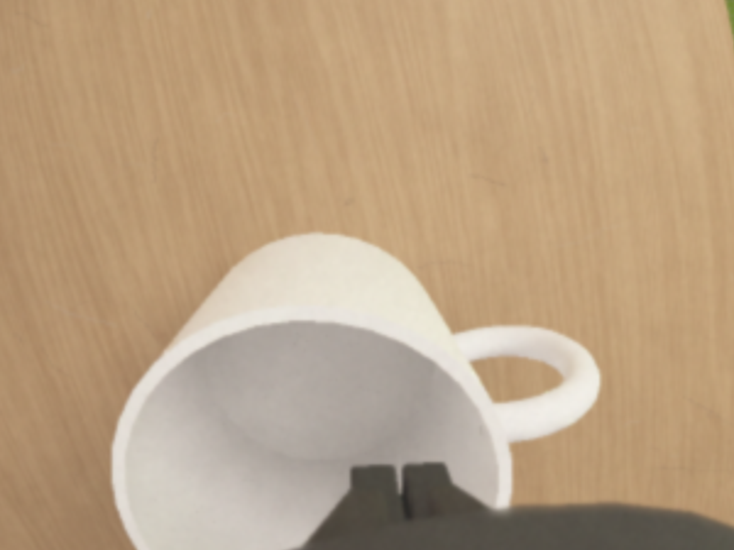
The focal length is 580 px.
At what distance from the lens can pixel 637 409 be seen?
0.227 m

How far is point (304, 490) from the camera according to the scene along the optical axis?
197 millimetres

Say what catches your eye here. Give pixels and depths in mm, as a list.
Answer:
- mug [316, 404]: 214 mm

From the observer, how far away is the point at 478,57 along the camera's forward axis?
19.4 centimetres

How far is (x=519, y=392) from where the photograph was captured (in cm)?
22.2

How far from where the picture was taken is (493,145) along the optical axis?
201 mm

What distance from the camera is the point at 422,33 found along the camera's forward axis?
7.52 inches
